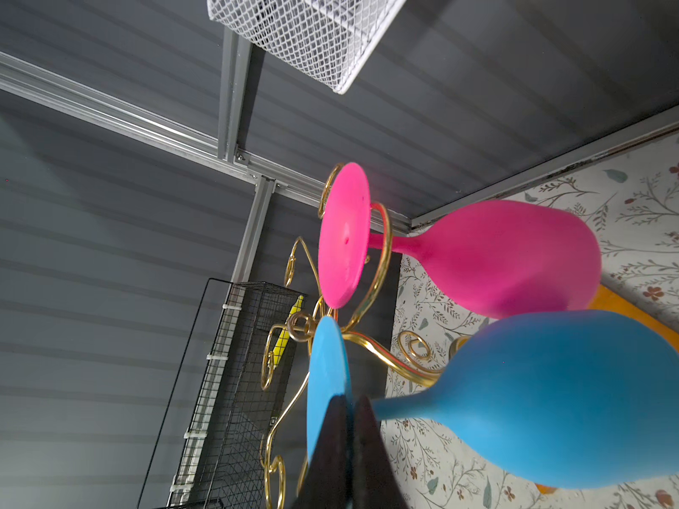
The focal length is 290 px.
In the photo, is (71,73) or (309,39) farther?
(71,73)

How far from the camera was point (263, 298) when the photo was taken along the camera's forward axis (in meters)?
0.61

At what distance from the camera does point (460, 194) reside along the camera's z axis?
596 millimetres

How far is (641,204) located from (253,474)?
724 mm

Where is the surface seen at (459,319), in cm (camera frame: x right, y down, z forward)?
(21.8, 10.9, 50.6)

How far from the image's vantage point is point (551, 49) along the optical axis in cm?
28.9

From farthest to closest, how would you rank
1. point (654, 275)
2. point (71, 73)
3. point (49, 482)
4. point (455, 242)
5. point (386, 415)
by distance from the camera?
point (71, 73), point (49, 482), point (654, 275), point (455, 242), point (386, 415)

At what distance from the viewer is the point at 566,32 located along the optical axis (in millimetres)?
271

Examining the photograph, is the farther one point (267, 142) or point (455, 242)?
point (267, 142)

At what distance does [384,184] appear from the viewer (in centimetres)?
62.3

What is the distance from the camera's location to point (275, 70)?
1.300ft

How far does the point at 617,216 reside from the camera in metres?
0.32

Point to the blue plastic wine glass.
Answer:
[576, 397]

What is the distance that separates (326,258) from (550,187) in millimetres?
403

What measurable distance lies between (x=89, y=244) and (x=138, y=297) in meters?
0.12

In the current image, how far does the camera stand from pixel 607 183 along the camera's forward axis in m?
0.34

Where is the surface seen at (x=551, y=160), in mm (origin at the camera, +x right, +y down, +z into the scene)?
(332, -137, 428)

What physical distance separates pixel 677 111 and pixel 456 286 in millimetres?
379
